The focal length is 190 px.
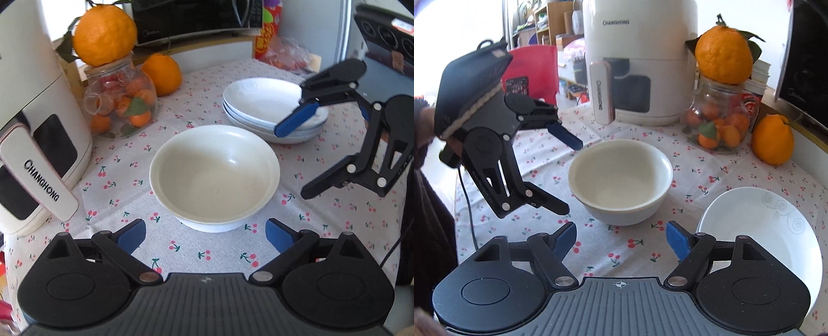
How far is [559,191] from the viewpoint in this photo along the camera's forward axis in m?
0.27

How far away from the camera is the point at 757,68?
0.26 metres

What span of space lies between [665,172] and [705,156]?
140 mm

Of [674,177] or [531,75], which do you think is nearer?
[674,177]

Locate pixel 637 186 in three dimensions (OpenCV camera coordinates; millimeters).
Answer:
(19, 10, 247)

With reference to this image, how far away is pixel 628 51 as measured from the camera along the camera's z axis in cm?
28.4

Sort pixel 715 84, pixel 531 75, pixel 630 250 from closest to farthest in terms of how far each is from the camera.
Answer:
pixel 630 250, pixel 715 84, pixel 531 75

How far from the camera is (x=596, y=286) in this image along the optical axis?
2.14 inches

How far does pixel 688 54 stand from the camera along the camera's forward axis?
29.3 cm

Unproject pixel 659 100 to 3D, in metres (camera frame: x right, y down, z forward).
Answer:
(0.070, -0.146, 0.338)

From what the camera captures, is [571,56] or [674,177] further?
[571,56]

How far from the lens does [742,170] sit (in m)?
0.29

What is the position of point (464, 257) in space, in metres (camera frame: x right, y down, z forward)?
(-0.215, 0.107, 0.180)

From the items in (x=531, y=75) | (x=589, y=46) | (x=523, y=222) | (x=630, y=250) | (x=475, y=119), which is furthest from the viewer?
(x=531, y=75)

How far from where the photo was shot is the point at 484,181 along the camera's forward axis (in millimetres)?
133

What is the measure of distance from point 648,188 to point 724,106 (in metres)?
0.20

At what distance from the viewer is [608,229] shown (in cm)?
22.2

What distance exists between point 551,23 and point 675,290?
1.58 metres

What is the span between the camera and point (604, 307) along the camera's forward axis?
4.5cm

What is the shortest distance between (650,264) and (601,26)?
383 millimetres

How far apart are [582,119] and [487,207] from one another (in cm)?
27.6

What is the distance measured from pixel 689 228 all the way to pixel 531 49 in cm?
59.5
